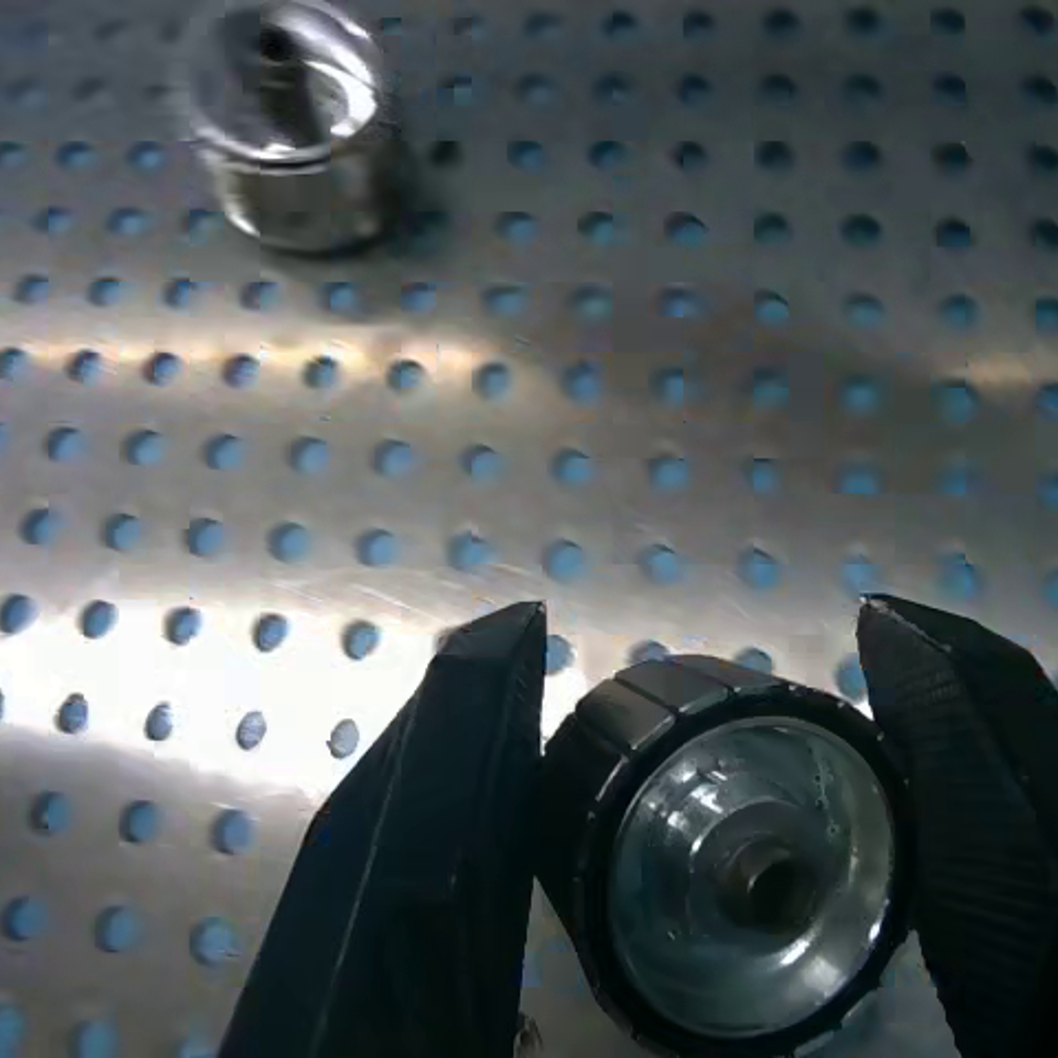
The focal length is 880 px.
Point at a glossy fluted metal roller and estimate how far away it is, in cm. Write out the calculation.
Position in the image: (728, 871)
Endpoints: (543, 856), (907, 856)
Span in pixels = 907 - 543 = 364 px
Real span ≈ 3.3 cm
Depth = focal length × real span / span in pixels = 880 × 3.3 / 364 = 8.0 cm
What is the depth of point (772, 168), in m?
0.170
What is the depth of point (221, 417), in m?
0.158
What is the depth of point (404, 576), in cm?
14.6
